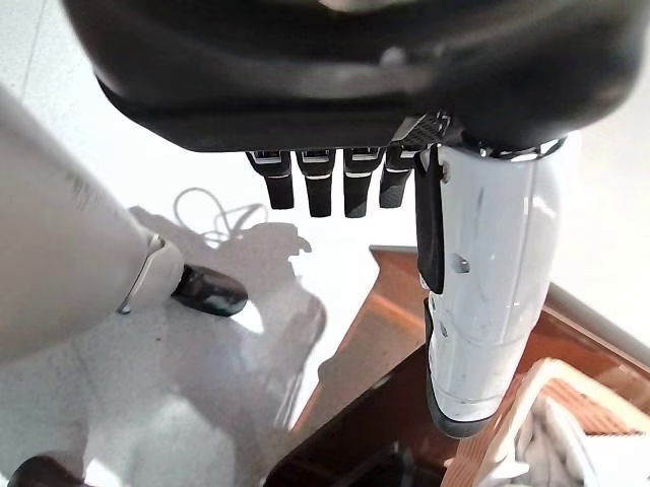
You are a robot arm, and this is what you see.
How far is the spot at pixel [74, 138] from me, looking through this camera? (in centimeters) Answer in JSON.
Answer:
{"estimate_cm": 49.0}
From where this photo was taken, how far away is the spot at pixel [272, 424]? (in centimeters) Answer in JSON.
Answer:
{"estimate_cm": 51.2}
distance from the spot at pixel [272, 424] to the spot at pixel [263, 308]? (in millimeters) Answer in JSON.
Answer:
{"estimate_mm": 178}
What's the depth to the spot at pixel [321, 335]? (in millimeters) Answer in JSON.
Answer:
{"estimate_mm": 558}
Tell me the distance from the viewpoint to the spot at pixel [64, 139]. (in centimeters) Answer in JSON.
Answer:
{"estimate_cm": 48.7}
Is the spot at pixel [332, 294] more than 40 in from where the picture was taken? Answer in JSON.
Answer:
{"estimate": false}
